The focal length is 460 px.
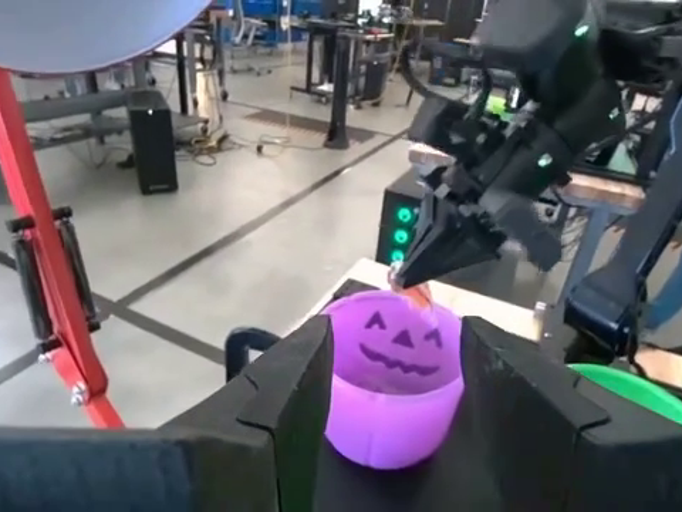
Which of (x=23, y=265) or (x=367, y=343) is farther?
(x=367, y=343)

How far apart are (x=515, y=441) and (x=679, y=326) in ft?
9.29

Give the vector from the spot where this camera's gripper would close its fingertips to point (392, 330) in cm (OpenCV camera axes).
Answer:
(5.1, 7.4, 46.9)

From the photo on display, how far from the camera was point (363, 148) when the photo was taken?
4.62 metres

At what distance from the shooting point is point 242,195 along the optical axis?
11.068 ft

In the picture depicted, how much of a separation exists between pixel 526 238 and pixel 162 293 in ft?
7.29

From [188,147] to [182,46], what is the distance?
38.70 inches

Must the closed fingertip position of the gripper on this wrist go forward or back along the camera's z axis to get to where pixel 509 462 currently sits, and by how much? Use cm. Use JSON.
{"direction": "back", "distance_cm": 3.0}

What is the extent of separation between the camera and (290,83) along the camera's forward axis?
5913 millimetres

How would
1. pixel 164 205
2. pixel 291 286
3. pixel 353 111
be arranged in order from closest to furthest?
1. pixel 291 286
2. pixel 164 205
3. pixel 353 111

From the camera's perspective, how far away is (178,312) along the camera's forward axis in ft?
7.03

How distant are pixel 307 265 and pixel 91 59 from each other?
7.860ft

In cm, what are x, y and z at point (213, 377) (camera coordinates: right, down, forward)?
(-48.9, 46.8, 178.8)

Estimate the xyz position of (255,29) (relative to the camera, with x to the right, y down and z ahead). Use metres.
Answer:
(-1.065, -2.820, 5.762)

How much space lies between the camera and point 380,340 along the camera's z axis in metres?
0.58

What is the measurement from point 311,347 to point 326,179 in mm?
3766

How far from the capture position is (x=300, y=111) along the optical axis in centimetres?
532.1

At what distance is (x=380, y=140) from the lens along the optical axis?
192.02 inches

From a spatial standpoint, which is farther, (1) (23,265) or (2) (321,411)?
(1) (23,265)

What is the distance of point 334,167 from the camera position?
4051 millimetres

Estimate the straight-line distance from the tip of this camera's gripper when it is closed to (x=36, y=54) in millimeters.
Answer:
184

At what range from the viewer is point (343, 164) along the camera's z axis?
4.14 m

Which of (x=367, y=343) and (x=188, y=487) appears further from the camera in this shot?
(x=367, y=343)

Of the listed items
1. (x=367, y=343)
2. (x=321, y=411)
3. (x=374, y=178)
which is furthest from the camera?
(x=374, y=178)

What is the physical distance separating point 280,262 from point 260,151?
1970 mm

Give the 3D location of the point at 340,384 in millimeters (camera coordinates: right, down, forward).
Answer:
(0, 118, 423)

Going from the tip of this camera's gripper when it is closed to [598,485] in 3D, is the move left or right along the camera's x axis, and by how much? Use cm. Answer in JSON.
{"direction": "right", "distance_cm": 1.8}
